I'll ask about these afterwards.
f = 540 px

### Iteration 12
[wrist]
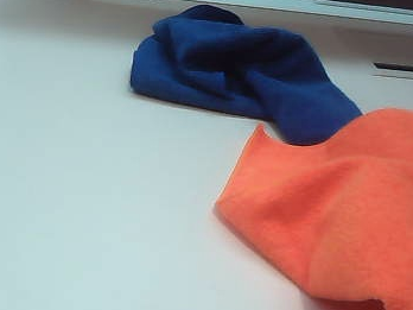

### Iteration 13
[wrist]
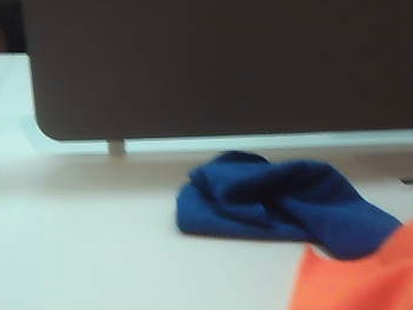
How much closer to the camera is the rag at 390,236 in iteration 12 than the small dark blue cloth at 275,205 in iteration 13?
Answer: 24.2 cm
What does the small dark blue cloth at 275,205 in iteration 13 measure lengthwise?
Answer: approx. 20.3 cm
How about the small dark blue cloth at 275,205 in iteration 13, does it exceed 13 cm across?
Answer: no
